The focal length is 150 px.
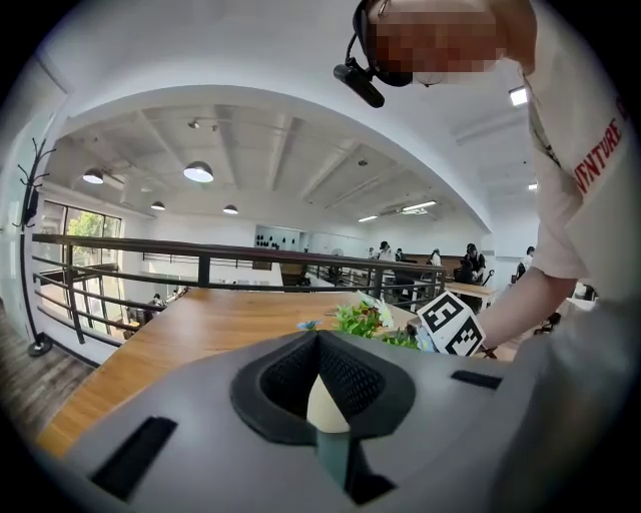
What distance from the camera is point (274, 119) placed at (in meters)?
2.424

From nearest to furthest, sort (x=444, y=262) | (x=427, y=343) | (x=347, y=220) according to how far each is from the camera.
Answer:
(x=427, y=343) < (x=444, y=262) < (x=347, y=220)

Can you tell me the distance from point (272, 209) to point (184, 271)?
13.689ft

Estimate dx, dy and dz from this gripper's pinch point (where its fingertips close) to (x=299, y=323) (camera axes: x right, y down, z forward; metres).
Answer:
(-0.066, 0.161, 0.355)

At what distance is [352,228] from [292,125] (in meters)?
4.573

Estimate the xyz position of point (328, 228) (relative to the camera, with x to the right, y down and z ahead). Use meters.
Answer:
(0.431, -1.217, 6.376)

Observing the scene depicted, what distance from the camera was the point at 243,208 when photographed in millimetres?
5320

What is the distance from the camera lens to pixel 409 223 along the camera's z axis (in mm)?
4984

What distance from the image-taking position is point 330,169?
12.858 ft

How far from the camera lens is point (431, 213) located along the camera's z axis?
4272 millimetres

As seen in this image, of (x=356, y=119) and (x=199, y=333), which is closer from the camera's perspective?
(x=199, y=333)

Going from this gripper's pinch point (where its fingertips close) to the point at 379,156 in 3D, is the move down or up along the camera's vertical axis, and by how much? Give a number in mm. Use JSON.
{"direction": "up", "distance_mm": 2508}

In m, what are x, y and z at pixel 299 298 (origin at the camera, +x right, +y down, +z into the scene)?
(-0.087, 0.199, 0.718)

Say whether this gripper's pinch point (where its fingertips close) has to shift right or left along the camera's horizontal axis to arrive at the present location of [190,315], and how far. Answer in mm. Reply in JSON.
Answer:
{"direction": "left", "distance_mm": 411}

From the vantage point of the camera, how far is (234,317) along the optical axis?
438 mm

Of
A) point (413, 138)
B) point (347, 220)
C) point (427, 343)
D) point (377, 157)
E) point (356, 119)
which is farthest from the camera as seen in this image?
point (347, 220)

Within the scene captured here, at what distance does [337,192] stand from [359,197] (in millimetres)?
836

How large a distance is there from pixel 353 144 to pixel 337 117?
94.15 inches

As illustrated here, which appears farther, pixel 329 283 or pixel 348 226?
pixel 348 226

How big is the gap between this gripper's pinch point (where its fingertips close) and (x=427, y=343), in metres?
0.170

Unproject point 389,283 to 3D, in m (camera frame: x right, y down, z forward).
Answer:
(1.480, 0.537, 2.950)

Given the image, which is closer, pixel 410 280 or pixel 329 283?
pixel 410 280

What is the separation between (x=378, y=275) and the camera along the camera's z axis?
123.4 centimetres

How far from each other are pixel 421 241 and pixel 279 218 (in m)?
5.328

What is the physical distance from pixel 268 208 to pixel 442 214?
20.682 feet

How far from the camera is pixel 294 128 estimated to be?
8.855ft

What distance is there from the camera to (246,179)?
4.830 meters
